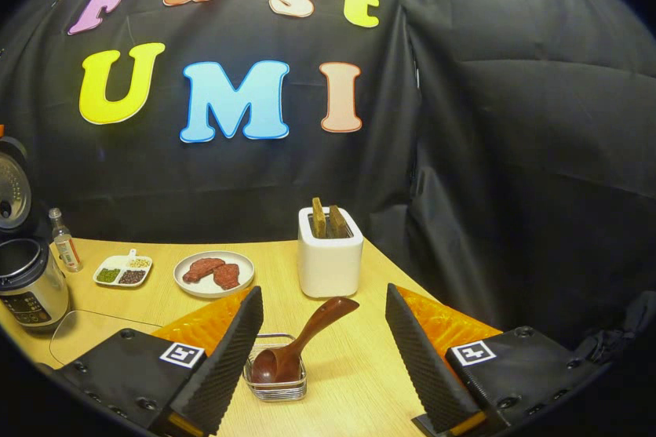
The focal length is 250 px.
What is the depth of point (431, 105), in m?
0.863
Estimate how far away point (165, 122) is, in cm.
66.7
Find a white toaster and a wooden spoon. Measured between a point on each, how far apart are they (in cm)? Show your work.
White toaster: pixel (329, 255), depth: about 44.5 cm
Wooden spoon: pixel (302, 341), depth: about 21.3 cm
Offset in the image plane: about 5.1 cm
Depth offset = 44.5 - 21.3 = 23.2 cm
Total distance = sqrt(offset in the image plane^2 + depth offset^2) = sqrt(5.1^2 + 23.2^2) = 23.8 cm
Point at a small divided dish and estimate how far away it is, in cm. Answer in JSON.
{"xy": [123, 271], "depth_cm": 45.2}
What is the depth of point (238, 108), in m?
0.758
